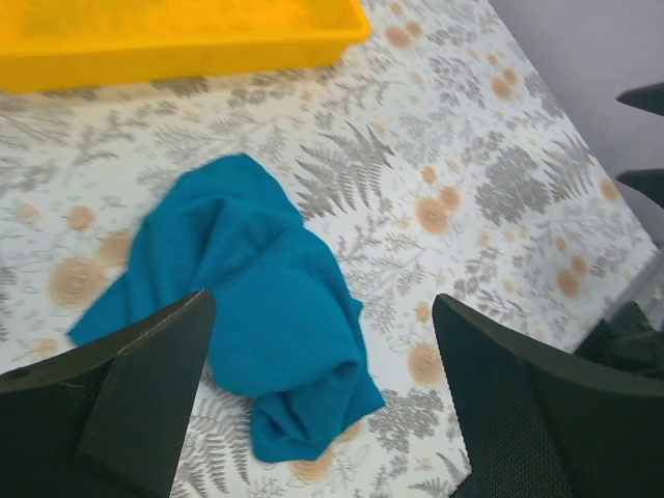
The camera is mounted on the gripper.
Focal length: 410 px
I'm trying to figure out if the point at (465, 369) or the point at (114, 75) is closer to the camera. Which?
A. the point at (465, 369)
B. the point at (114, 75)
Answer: A
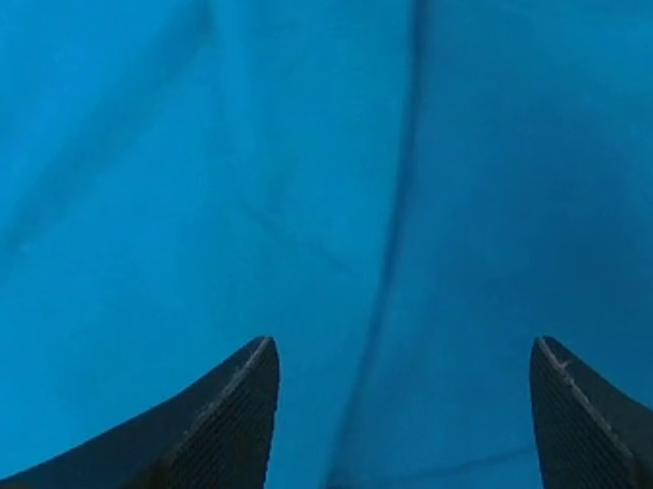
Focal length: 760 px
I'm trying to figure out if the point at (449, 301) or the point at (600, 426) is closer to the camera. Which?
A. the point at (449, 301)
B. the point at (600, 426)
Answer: B
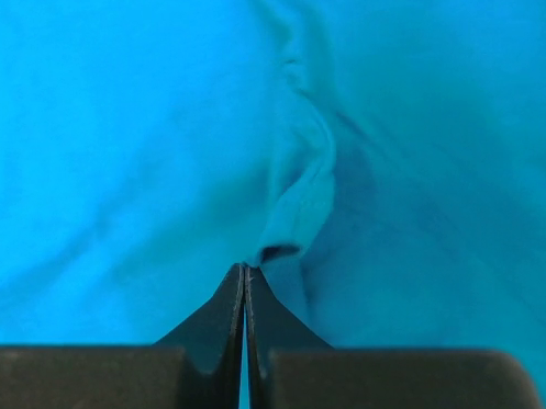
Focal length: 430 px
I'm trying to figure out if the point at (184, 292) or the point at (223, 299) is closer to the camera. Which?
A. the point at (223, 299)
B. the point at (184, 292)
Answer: A
